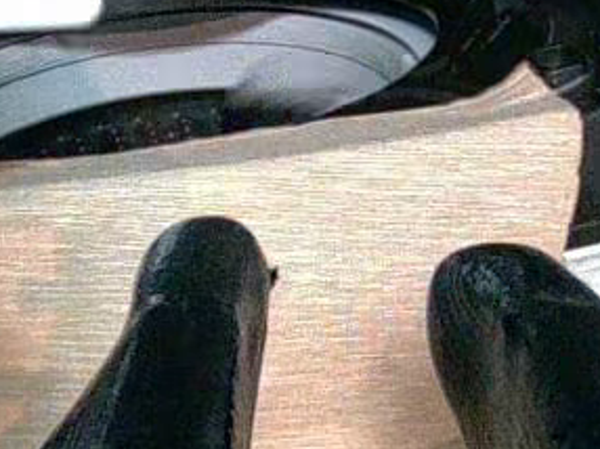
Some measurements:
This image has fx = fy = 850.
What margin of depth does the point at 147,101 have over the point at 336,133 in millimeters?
460 mm
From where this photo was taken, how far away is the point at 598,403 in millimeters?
68 mm
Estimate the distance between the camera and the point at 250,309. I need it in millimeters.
89 mm
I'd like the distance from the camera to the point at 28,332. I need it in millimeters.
362 mm
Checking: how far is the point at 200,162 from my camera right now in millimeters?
346 mm
